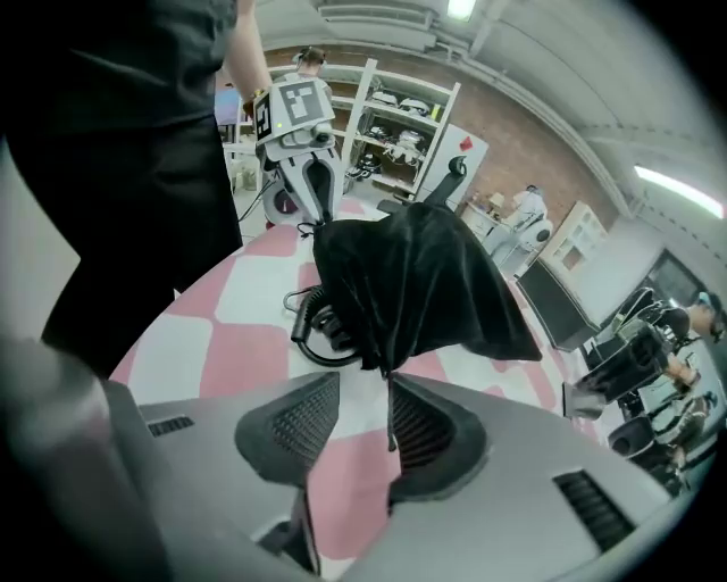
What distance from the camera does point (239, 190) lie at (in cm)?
204.1

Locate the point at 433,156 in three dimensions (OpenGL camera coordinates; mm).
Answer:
(861, 1589, -1674)

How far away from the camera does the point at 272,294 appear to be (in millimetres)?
153

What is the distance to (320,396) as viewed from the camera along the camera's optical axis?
8.5cm

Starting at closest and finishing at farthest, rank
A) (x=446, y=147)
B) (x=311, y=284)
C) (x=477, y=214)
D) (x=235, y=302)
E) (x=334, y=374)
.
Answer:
(x=334, y=374) < (x=235, y=302) < (x=311, y=284) < (x=446, y=147) < (x=477, y=214)

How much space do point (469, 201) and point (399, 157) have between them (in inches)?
55.67

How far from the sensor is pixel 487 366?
0.163 m

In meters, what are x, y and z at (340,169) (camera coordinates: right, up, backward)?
(-0.033, 0.184, -0.235)

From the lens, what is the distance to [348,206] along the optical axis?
378mm

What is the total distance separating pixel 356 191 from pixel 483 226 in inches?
75.51

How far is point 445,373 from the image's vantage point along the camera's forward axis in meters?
0.145

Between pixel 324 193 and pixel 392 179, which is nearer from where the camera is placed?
pixel 324 193

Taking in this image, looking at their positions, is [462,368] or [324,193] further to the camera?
[324,193]

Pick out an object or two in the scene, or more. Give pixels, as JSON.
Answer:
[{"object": "thin drawstring", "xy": [391, 423]}]

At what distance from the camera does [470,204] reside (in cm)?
222.1

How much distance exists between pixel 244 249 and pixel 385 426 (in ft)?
0.765

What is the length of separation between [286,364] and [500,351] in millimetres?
232

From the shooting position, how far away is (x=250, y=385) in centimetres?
9.6
